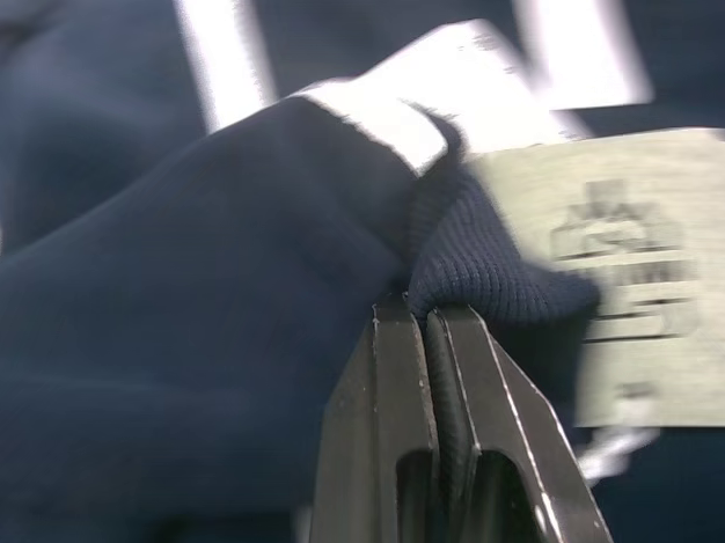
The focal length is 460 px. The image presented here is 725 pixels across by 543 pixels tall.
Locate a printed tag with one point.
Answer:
[642, 273]

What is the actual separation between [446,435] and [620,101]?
0.352 feet

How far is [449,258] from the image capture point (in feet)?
0.293

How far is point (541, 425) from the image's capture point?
2.42 inches

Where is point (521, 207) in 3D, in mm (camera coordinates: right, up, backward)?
(38, 15, -109)

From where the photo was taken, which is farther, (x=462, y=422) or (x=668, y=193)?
(x=668, y=193)

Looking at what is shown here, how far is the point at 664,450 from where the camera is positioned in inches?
3.59

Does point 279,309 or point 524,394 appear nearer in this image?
point 524,394

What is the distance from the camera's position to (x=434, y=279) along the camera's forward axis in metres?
0.086

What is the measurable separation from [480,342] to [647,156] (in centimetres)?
7.6

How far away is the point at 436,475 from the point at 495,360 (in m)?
0.020

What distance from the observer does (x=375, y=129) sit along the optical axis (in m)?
0.109

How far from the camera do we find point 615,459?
0.092 metres

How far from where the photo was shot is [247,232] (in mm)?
102

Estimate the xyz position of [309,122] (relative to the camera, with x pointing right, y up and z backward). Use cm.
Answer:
(-1.3, 3.6, -11.1)

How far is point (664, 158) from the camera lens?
11.1 centimetres

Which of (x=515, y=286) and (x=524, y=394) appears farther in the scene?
(x=515, y=286)

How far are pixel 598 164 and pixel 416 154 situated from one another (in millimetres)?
46
